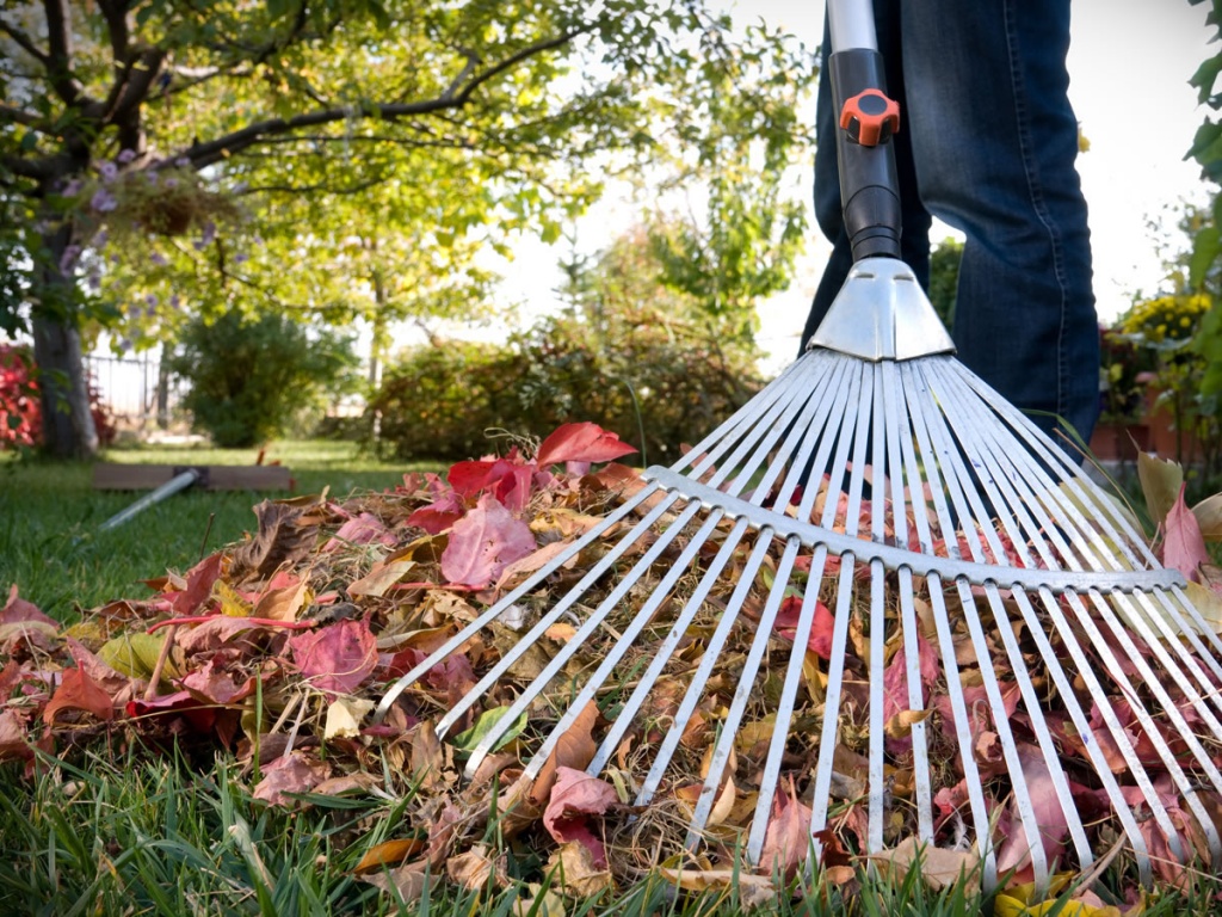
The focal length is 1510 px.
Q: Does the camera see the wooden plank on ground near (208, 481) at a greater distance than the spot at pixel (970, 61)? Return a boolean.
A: true
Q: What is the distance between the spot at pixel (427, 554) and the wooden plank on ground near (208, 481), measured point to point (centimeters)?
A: 181 centimetres
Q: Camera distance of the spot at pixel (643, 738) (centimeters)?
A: 220 centimetres
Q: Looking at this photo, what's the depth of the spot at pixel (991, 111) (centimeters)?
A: 260 centimetres
